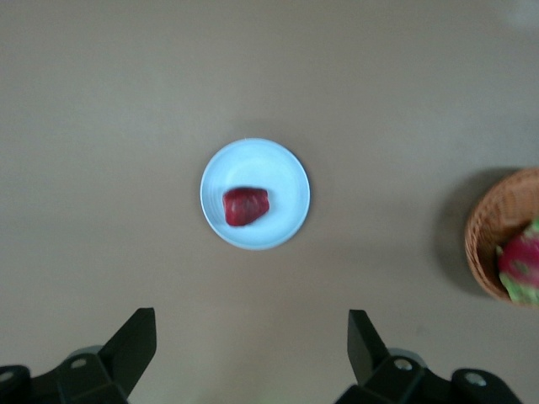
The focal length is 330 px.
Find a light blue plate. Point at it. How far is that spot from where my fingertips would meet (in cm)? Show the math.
Where the fingertips would meet: pixel (251, 328), depth: about 16.4 cm
Light blue plate: pixel (257, 163), depth: about 59.6 cm
Ahead = object depth - fingertip depth = 59.6 - 16.4 = 43.2 cm
Right of the fingertips: about -1.7 cm
Down from the fingertips: about -13.9 cm
Distance = sqrt(ahead^2 + right^2 + down^2) = sqrt(43.2^2 + (-1.7)^2 + (-13.9)^2) = 45.4 cm
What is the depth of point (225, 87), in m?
0.584
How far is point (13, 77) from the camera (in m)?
0.595
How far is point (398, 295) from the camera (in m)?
0.627
